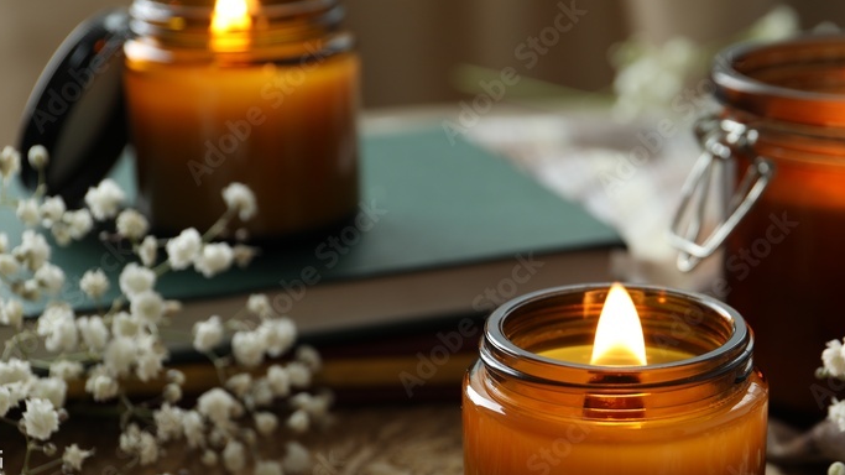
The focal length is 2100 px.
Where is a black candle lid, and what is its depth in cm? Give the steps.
Location: (78, 108)
Edge pixels: (56, 194), (103, 11)
Apparent size = √((103 - 56)² + (194 - 11)²) = 189 px
Real size ≈ 5.9 cm
Depth = focal length · real size / apparent size = 2100 · 5.9 / 189 = 65.6 cm
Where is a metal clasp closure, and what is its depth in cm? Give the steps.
Location: (703, 186)
Edge pixels: (683, 271), (742, 124)
Apparent size = √((742 - 683)² + (271 - 124)²) = 158 px
Real size ≈ 4.8 cm
Depth = focal length · real size / apparent size = 2100 · 4.8 / 158 = 63.8 cm
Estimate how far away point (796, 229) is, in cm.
61.0
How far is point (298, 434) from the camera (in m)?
0.64
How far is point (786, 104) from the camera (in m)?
0.60
